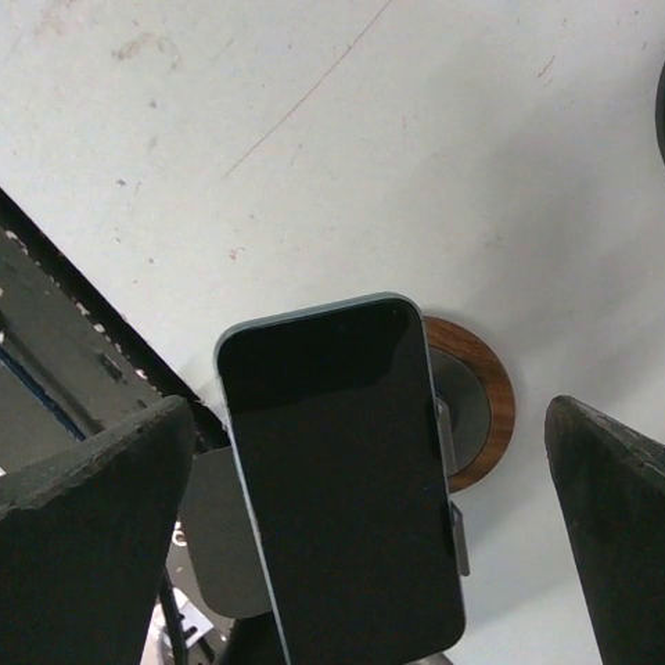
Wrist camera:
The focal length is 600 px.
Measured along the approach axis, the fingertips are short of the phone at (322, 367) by 3.6 cm.
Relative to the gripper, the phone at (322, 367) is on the left.
